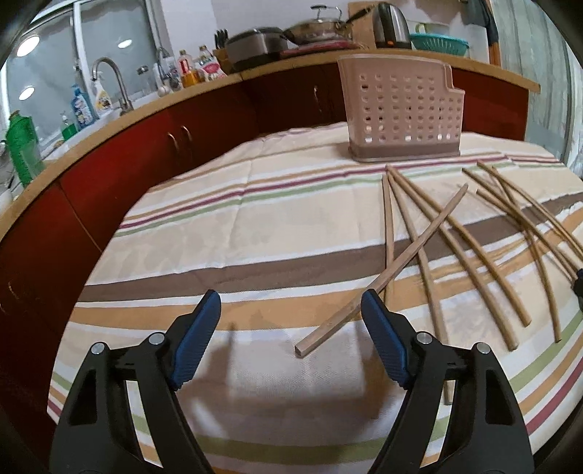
the square-cut light wooden chopstick at (x=379, y=277) or the spot at (x=367, y=249) in front: square-cut light wooden chopstick at (x=379, y=277)
depth reading for the spot at (x=304, y=171) (cm): 29.0
the spot at (x=275, y=159) camera depth (cm): 33.7
